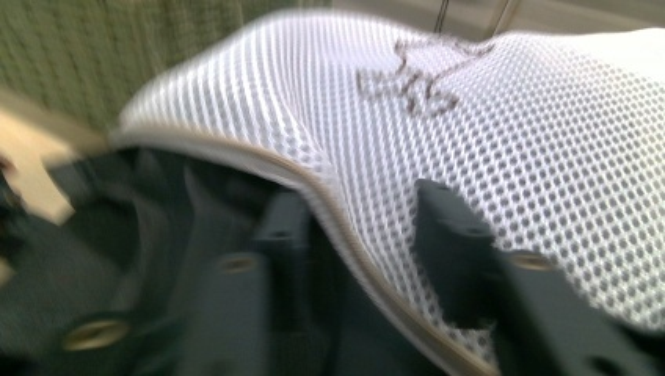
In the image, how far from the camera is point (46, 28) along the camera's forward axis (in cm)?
23.6

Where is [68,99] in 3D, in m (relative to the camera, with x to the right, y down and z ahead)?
(-0.210, -0.070, 0.270)

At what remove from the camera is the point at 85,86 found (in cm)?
25.1

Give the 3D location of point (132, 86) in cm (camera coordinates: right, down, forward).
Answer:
(-13.4, -6.7, 22.7)

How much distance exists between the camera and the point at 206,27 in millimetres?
235

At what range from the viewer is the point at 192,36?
0.748ft

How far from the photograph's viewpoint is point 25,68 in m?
0.27

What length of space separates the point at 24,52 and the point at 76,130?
6.9 centimetres

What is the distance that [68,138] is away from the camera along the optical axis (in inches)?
10.48

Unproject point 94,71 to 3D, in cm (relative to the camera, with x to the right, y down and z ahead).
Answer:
(-16.6, -8.1, 23.6)

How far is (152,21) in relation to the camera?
198mm

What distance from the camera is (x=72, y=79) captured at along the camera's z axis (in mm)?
253

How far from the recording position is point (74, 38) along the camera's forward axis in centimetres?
22.8

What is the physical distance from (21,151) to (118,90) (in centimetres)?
9.4
